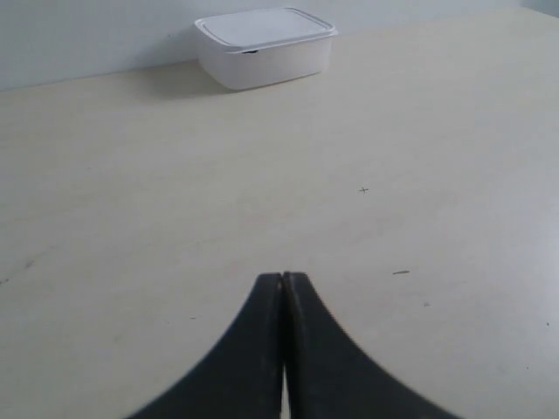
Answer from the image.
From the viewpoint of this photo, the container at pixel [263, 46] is 0.563 m away.
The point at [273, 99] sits 0.575 m from the camera.
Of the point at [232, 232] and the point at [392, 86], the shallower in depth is the point at [232, 232].
